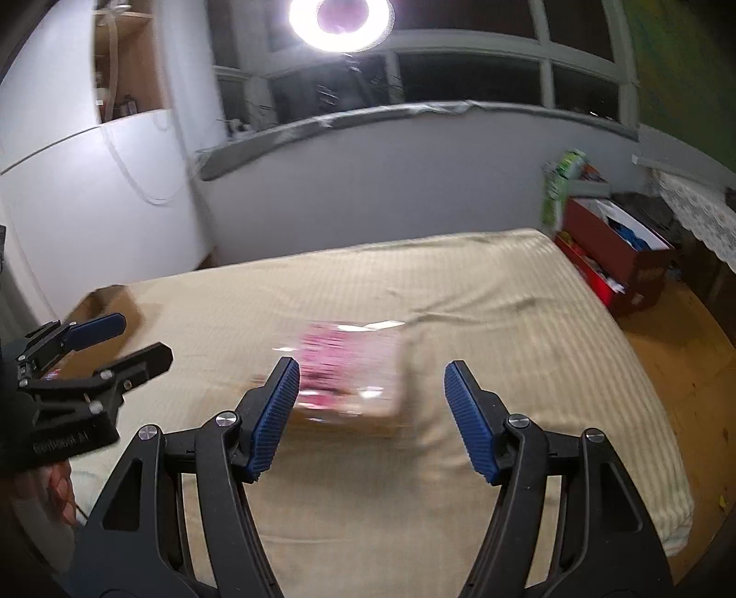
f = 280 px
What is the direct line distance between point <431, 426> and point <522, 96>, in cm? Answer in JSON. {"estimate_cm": 170.1}
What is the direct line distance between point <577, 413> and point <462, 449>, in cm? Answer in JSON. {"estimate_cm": 9.0}
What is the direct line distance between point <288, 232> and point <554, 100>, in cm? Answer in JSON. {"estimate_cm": 160.5}
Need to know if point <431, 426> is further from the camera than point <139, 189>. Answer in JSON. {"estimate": false}
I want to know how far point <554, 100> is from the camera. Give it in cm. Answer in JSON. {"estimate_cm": 107.7}
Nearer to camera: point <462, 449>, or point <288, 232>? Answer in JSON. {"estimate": "point <462, 449>"}
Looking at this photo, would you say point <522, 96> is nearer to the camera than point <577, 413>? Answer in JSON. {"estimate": false}
